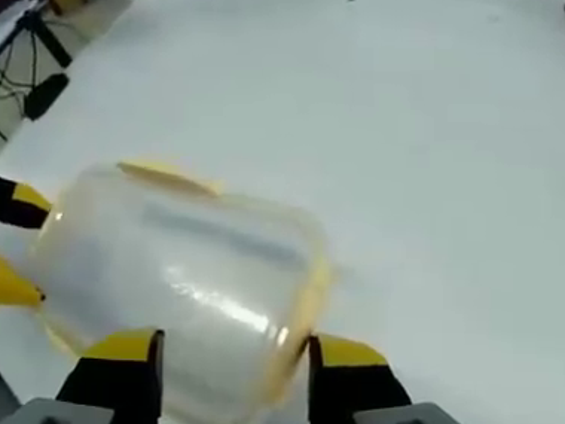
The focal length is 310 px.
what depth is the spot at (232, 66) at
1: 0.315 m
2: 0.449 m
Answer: 1
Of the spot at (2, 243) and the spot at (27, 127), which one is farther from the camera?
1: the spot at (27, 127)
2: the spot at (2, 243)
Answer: 1
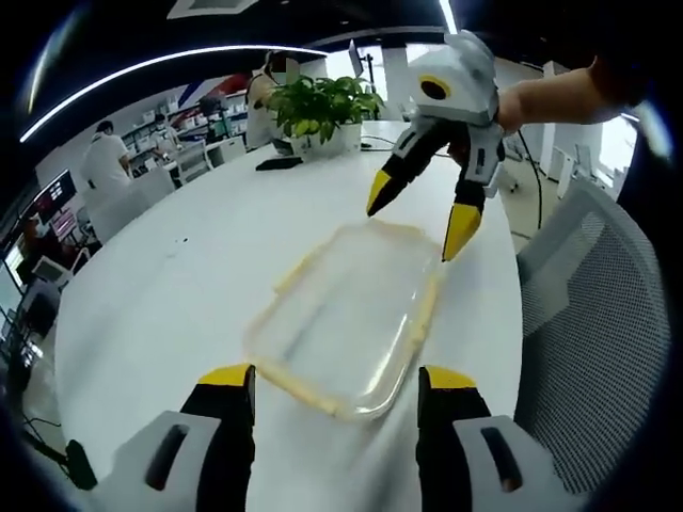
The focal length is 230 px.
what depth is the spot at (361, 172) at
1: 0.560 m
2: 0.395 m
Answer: 1
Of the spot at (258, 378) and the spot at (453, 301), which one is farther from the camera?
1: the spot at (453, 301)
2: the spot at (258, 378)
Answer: 1
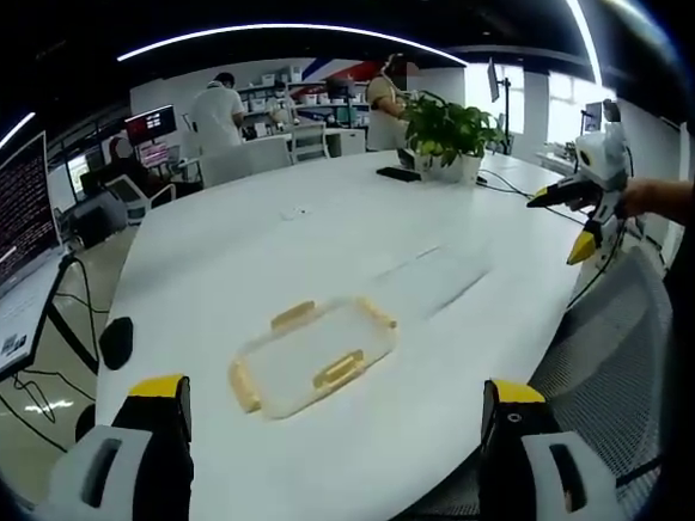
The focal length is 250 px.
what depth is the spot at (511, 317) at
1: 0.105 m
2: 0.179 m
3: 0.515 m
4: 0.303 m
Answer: 4
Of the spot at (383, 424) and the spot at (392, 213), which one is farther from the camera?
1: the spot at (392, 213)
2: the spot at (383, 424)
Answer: 1
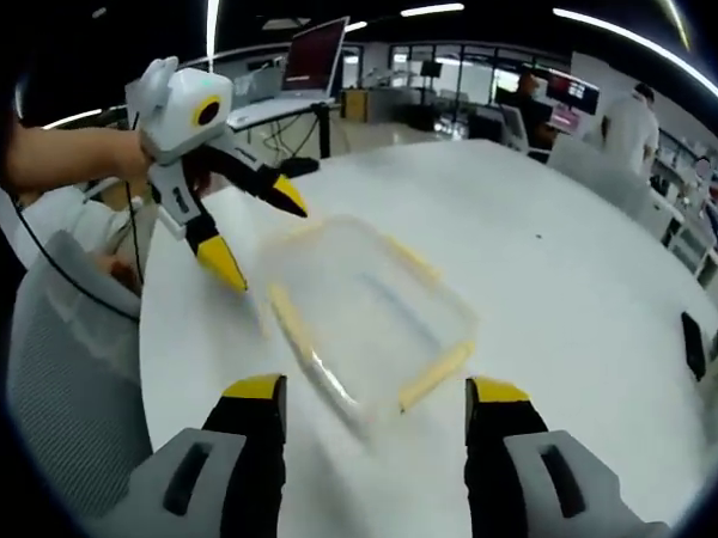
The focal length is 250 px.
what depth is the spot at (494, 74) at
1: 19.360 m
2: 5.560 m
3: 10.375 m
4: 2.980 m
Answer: 4
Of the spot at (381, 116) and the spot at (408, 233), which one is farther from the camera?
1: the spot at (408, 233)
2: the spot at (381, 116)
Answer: 2
